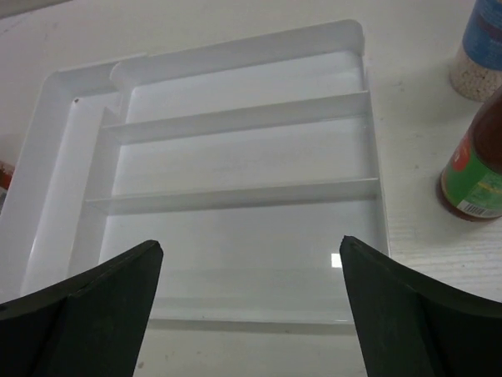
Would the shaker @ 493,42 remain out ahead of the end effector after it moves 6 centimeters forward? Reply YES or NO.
YES
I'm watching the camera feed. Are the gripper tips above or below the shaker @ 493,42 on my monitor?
In the picture, the gripper tips are below the shaker @ 493,42.
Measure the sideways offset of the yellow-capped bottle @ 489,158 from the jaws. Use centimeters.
It comes to 12.9 centimeters to the right.
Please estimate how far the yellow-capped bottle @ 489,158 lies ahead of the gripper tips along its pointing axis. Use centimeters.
Still 4.9 centimeters.
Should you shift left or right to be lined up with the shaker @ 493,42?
Looks like right.
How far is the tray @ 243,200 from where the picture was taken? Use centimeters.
Around 29.9 centimeters.
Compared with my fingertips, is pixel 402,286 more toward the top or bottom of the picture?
Pixel 402,286 is closer to the bottom edge than the fingertips.
